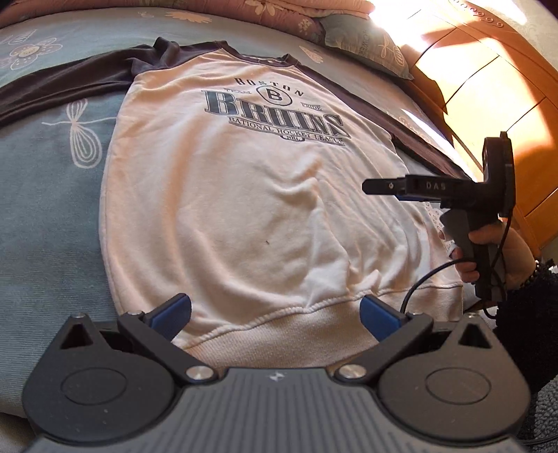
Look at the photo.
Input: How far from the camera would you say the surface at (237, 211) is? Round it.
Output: 0.22 m
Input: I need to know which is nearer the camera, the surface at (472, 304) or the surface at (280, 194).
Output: The surface at (280, 194)
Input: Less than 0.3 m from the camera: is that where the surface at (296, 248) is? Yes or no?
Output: Yes
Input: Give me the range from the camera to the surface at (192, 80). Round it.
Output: 0.31 m
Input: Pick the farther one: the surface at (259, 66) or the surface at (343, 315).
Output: The surface at (259, 66)
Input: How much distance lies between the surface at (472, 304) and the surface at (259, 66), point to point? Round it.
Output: 0.55 m
